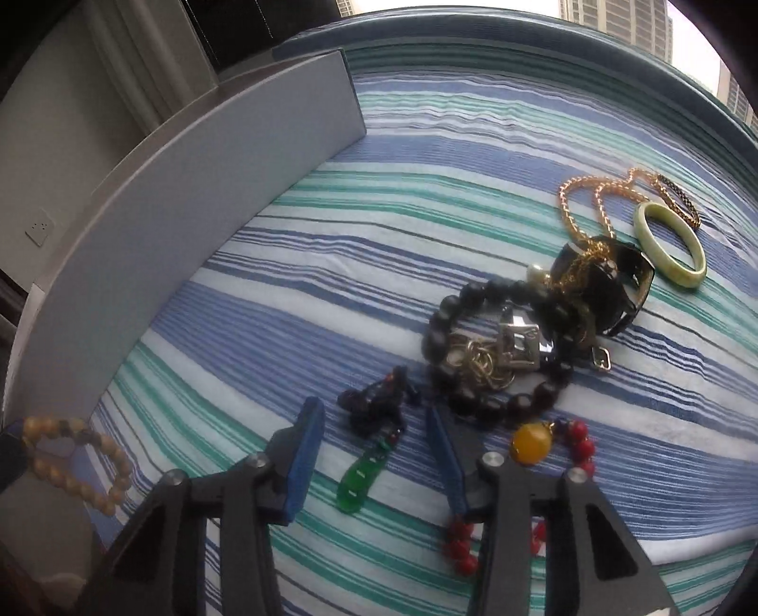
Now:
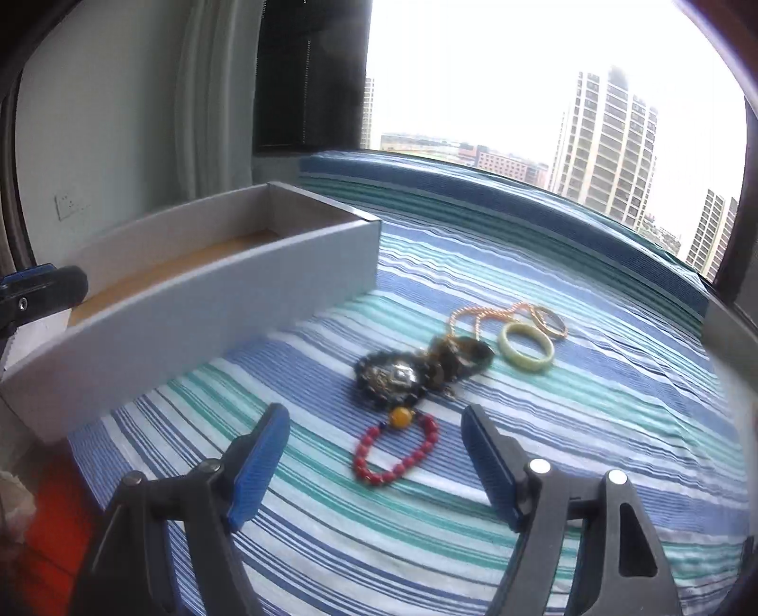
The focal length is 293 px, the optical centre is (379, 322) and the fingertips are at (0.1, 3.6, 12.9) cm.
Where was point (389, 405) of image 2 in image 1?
[505, 415]
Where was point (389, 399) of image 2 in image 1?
[504, 405]
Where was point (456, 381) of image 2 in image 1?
[611, 332]
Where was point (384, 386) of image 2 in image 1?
[490, 376]
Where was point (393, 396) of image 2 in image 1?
[511, 395]
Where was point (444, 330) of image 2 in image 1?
[559, 221]
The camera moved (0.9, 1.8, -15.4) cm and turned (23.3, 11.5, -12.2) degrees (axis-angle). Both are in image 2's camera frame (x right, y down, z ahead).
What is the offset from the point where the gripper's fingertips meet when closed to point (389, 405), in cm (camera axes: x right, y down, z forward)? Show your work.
In image 1: (505, 415)
Lens distortion: noticeable, but triangulation still works here
Corrected for the turn = (505, 415) rotated by (-23.3, -11.5, 12.2) degrees = (423, 589)
Disparity in y = 589 - 405 = 184 px
Pixels from centre = 589 - 322 = 267 px
Depth = (focal length · move down - pixels from centre · move ahead) / disparity = (293 · 1.8 - 267 · (-15.4)) / 184 = (527.4 - (-4111.8)) / 184 = 4639.2 / 184 = 25.2 cm
Right of the camera ≈ 0.9 cm
Down from the camera ≈ 7.4 cm
From the fingertips = (right, down, depth) - fingertips = (0.9, 7.4, 25.2) - (0.1, 3.6, 12.9) = (0.8, 3.8, 12.3) cm
Between the fingers? no
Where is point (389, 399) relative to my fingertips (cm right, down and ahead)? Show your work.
In image 1: (504, 405)
Lens distortion: small
Corrected for the turn = (504, 405) rotated by (-23.3, -11.5, 12.2) degrees = (423, 574)
Disparity in y = 574 - 399 = 175 px
Pixels from centre = 574 - 322 = 252 px
Depth = (focal length · move down - pixels from centre · move ahead) / disparity = (293 · 1.8 - 252 · (-15.4)) / 175 = (527.4 - (-3880.8)) / 175 = 4408.2 / 175 = 25.2 cm
Right of the camera ≈ 0.9 cm
Down from the camera ≈ 6.8 cm
From the fingertips = (right, down, depth) - fingertips = (0.9, 6.8, 25.2) - (0.1, 3.6, 12.9) = (0.8, 3.2, 12.3) cm
Between the fingers? no
